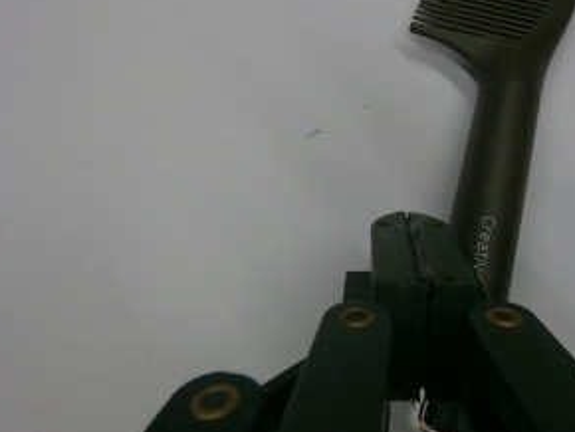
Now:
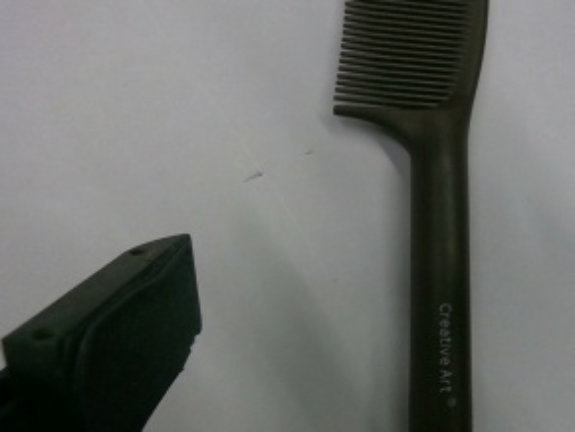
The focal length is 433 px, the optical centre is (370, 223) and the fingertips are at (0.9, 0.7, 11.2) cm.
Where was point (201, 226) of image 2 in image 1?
[265, 184]
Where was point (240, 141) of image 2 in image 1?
[296, 102]
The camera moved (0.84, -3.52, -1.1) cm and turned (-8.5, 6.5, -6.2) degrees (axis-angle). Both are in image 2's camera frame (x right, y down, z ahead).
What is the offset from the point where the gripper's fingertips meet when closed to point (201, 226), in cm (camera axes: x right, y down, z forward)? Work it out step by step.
Match in image 1: (265, 184)
Lens distortion: small
Corrected for the turn = (265, 184) rotated by (8.5, -6.5, 6.2) degrees = (216, 101)
Shift in y = 101 - 226 = -125 px
Pixels from centre = 101 - 223 = -122 px
Depth = (focal length * move down - pixels from centre * move ahead) / shift = (433 * (-3.52) - (-122) * (-1.1)) / (-125) = (-1524.16 - 134.2) / (-125) = -1658.36 / (-125) = 13.3 cm
Right of the camera = (x - centre x) * depth / focal length = (201 - 370) * 13.3 / 433 = -5.2 cm
Down from the camera = (y - centre y) * depth / focal length = (226 - 223) * 13.3 / 433 = 0.1 cm
Offset = (right, down, depth) - fingertips = (-5.2, 0.1, 13.3) - (0.9, 0.7, 11.2) = (-6.1, -0.6, 2.1) cm
Between the fingers? no
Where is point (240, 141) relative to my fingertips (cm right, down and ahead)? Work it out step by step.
Match in image 1: (296, 102)
Lens distortion: small
Corrected for the turn = (296, 102) rotated by (8.5, -6.5, 6.2) degrees = (257, 14)
Shift in y = 14 - 141 = -127 px
Pixels from centre = 14 - 223 = -209 px
Depth = (focal length * move down - pixels from centre * move ahead) / shift = (433 * (-3.52) - (-209) * (-1.1)) / (-127) = (-1524.16 - 229.9) / (-127) = -1754.06 / (-127) = 13.8 cm
Right of the camera = (x - centre x) * depth / focal length = (240 - 370) * 13.8 / 433 = -4.1 cm
Down from the camera = (y - centre y) * depth / focal length = (141 - 223) * 13.8 / 433 = -2.6 cm
Offset = (right, down, depth) - fingertips = (-4.1, -2.6, 13.8) - (0.9, 0.7, 11.2) = (-5.0, -3.3, 2.6) cm
Between the fingers? no
